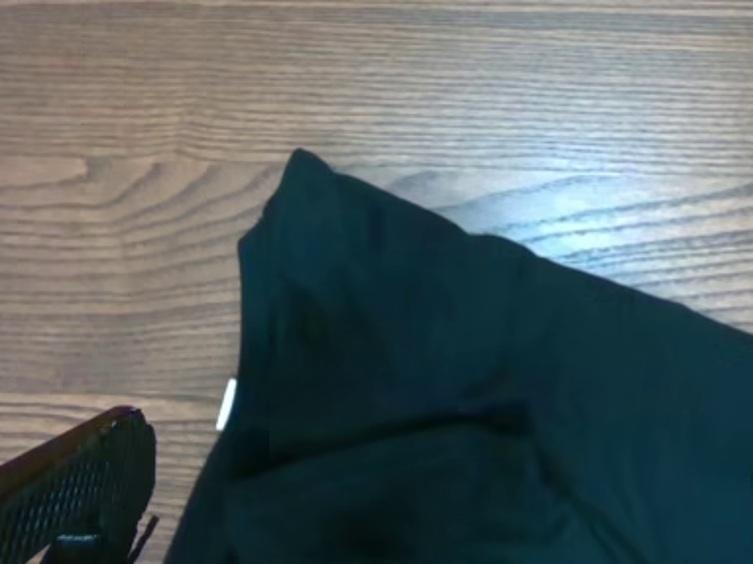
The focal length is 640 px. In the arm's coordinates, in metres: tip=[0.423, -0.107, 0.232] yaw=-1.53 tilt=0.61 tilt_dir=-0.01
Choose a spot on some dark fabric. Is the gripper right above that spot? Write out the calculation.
Dark fabric: pixel (425, 333)
Where the gripper would land: (440, 357)
Offset right in the image ≈ -0.008 m
Offset up in the image ≈ 0.012 m
Image right, in the arm's axes = (cos(yaw), sin(yaw)) = (cos(-1.53), sin(-1.53)) = (0.041, -0.999)
Image up, in the arm's axes = (-sin(yaw), cos(yaw)) = (0.999, 0.041)
Move = offset right · image right + offset up · image up = -0.008 · (0.041, -0.999) + 0.012 · (0.999, 0.041) = (0.012, 0.008) m
New position = tip + move = (0.423, -0.107) + (0.012, 0.008) = (0.435, -0.099) m
Distance to move = √(0.012² + 0.008²) = 0.014 m
Lined up (within 0.02 m)? 0.014 < 0.02, so yes
